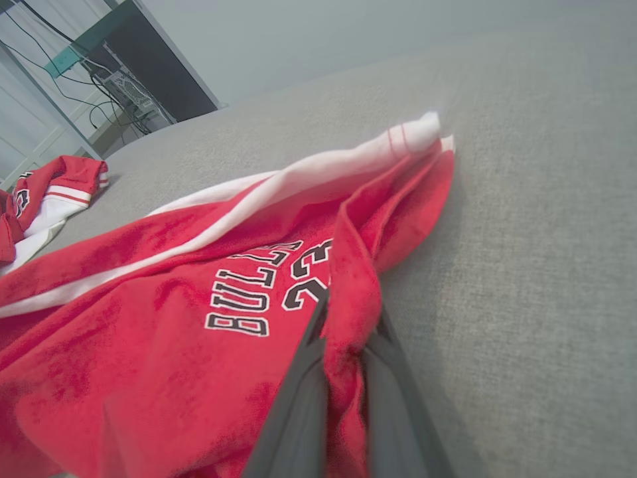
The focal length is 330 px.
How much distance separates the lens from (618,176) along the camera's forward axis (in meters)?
0.11

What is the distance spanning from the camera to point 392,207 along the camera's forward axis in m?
0.12

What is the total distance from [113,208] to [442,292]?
0.34 metres

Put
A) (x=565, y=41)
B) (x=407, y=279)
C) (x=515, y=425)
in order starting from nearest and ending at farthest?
(x=515, y=425), (x=407, y=279), (x=565, y=41)

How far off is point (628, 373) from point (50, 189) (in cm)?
53.2

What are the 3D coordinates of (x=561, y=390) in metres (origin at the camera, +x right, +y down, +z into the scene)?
(0.065, 0.040, 0.079)

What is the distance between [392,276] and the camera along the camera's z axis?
0.416 feet

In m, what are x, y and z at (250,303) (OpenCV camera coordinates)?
(-0.028, 0.027, 0.137)

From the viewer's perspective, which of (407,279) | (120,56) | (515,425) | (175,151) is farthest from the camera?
(120,56)

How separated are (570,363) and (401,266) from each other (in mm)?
63

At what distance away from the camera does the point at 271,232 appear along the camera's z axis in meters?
0.16

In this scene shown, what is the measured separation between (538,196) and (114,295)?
198 millimetres

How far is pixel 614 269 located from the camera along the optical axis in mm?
90

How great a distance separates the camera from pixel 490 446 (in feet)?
0.26

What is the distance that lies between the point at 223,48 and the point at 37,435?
0.76 metres

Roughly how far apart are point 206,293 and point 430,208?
0.342 feet

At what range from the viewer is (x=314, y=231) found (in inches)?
5.99

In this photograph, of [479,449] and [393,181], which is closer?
[479,449]

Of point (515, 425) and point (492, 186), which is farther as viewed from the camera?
point (492, 186)

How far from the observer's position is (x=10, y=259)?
1.242 ft

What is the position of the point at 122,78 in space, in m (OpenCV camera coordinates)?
(-0.660, -0.541, 1.186)

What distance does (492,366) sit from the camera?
9.0 centimetres

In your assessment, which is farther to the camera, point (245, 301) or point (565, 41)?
point (565, 41)
